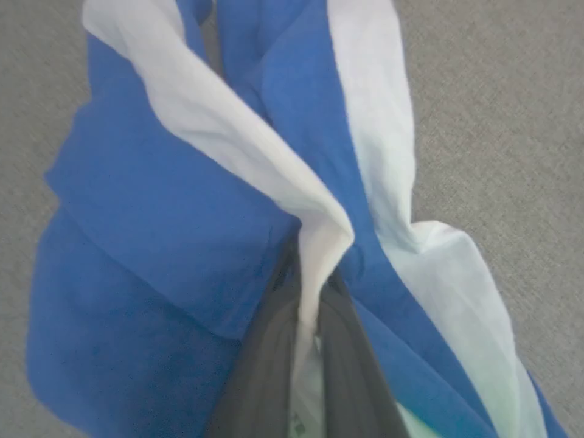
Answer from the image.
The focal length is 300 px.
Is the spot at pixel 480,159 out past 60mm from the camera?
Yes
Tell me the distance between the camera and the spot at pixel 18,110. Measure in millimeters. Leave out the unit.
128
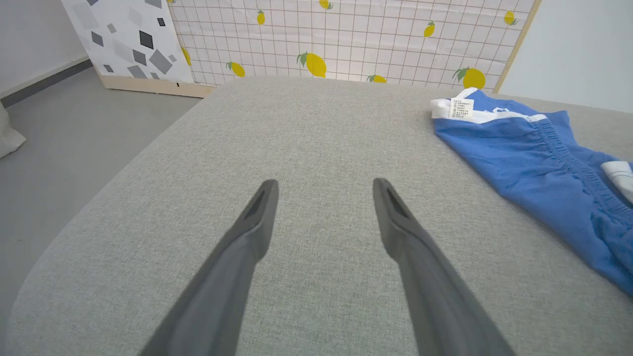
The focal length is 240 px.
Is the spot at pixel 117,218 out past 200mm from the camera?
Yes
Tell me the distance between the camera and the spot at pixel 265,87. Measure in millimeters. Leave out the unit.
434
